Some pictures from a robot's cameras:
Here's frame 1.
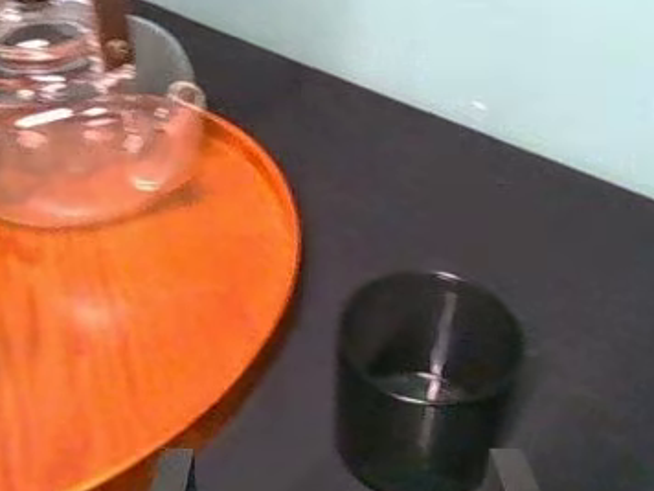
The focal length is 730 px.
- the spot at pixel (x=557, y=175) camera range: 42 cm
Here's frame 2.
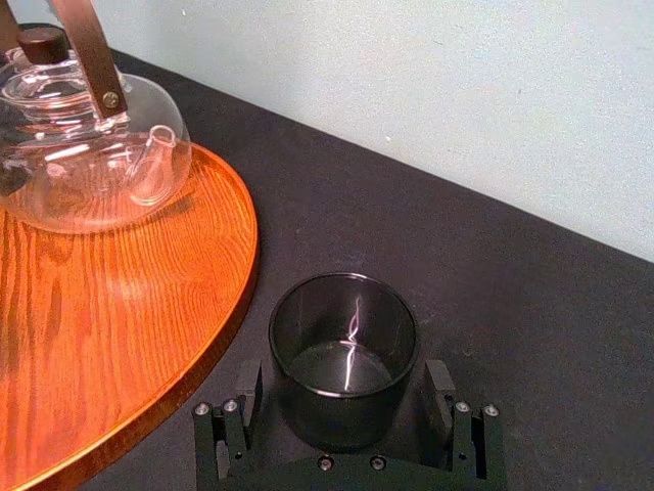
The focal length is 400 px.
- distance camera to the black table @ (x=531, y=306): 25 cm
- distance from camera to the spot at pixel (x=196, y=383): 21 cm
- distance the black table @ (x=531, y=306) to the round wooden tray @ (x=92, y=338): 27 cm
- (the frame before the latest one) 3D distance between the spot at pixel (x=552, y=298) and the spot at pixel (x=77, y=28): 26 cm
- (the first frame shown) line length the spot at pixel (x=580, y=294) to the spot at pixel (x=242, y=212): 18 cm
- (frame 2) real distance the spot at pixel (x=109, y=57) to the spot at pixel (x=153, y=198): 9 cm
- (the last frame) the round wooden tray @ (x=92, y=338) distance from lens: 24 cm
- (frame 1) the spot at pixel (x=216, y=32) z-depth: 58 cm
